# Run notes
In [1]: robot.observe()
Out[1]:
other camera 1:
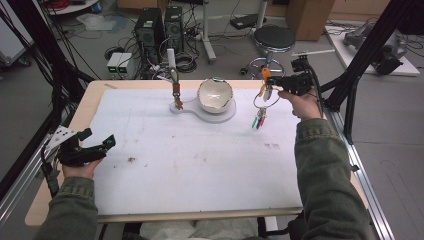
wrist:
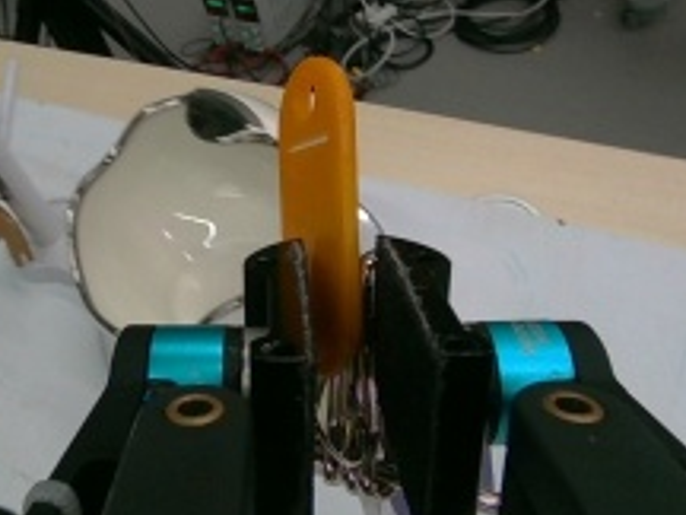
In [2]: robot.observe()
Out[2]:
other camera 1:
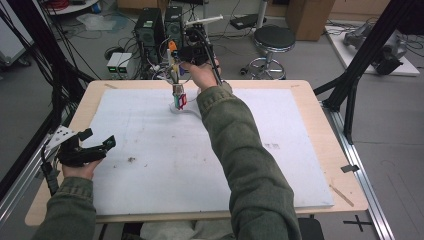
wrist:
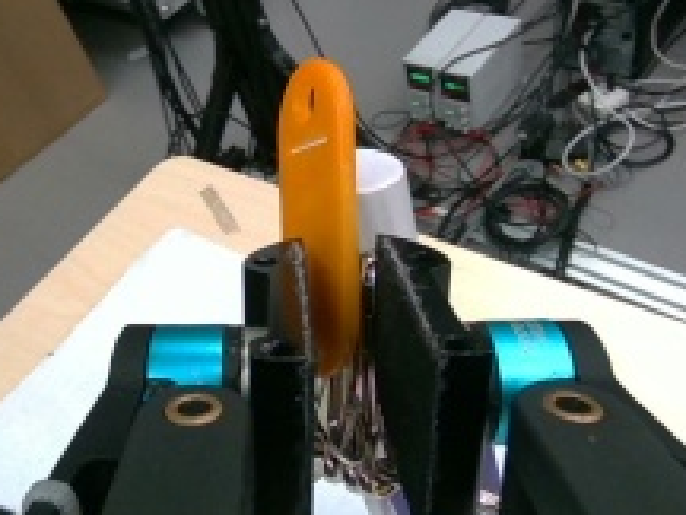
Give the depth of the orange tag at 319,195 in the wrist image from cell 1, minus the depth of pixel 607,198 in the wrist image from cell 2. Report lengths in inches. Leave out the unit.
-47.6
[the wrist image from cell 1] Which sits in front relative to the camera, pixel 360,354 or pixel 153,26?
pixel 360,354
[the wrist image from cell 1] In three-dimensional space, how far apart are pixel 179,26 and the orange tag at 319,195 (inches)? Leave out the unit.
71.9
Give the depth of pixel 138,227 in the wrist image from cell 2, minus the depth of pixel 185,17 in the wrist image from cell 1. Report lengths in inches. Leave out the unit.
-48.6
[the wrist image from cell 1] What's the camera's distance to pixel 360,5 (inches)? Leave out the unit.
63.8
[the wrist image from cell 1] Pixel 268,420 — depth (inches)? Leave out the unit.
3.2
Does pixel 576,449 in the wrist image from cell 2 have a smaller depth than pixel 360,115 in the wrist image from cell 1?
Yep
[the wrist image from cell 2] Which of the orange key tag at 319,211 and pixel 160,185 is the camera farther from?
pixel 160,185
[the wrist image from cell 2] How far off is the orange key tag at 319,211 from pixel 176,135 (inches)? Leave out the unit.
47.5
